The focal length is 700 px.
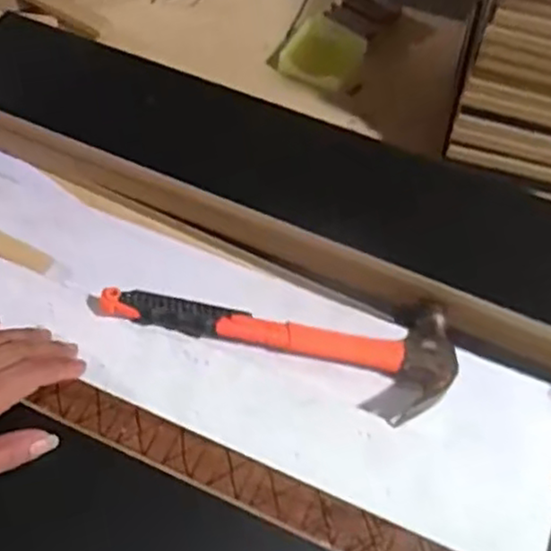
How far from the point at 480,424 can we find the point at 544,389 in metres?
0.065

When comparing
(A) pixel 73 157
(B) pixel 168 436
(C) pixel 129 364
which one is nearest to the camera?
(B) pixel 168 436

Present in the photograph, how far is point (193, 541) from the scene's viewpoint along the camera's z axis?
0.436 meters

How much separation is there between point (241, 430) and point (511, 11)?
0.347 m

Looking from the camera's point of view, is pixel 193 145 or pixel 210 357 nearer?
pixel 210 357

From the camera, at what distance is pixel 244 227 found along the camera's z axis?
1.811ft

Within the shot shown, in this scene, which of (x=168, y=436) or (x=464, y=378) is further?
(x=464, y=378)

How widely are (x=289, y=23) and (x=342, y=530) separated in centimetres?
51.5

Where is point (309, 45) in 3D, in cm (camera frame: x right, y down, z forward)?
(2.8, -22.4, 71.4)

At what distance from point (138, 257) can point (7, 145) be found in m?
0.177

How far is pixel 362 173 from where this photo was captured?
2.045 feet

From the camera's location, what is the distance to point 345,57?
2.317 ft

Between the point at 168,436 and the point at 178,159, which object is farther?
the point at 178,159

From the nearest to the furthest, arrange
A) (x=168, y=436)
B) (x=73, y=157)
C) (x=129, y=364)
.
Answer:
1. (x=168, y=436)
2. (x=129, y=364)
3. (x=73, y=157)

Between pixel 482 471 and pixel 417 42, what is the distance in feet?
1.549

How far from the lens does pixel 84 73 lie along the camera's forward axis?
615 millimetres

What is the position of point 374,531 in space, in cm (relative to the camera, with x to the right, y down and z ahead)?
(5.7, 15.4, 42.0)

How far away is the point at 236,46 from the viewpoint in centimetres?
72.6

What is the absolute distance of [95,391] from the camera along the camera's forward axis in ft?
1.478

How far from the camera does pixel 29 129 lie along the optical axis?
57.3 centimetres

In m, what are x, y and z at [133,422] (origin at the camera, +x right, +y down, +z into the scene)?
(-0.094, 0.096, 0.441)

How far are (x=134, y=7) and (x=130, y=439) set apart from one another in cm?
50.1

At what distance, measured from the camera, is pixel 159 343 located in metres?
0.495
